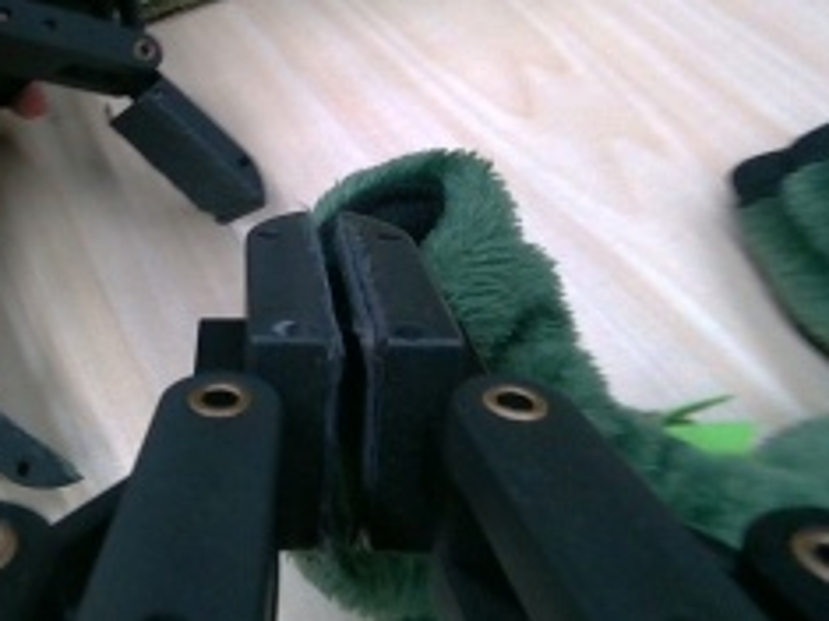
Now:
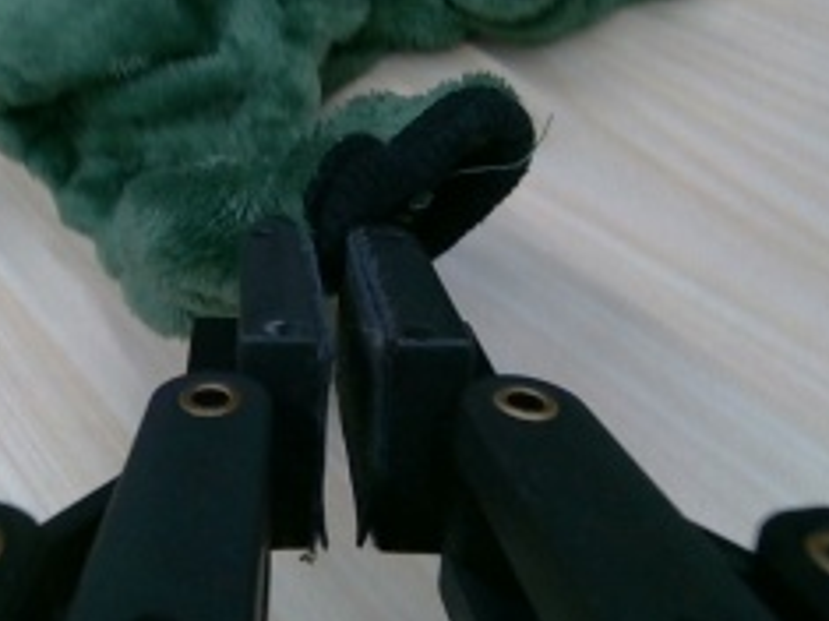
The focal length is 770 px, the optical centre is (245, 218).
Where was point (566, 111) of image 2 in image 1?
out of view
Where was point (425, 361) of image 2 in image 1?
on the gripper
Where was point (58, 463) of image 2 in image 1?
out of view
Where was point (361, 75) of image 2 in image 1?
out of view
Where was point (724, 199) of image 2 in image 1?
out of view
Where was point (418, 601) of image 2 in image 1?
out of view
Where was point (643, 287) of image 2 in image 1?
out of view
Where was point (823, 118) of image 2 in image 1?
out of view
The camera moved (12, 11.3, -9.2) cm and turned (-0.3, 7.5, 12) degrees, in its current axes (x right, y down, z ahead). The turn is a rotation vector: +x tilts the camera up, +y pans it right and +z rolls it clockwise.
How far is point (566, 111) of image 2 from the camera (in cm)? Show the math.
In image 1: out of view, so can't triangulate
Depth ~ 21.1 cm
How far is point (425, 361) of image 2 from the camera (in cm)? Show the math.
In image 1: it moves with the camera, so can't triangulate
Depth ~ 7.2 cm
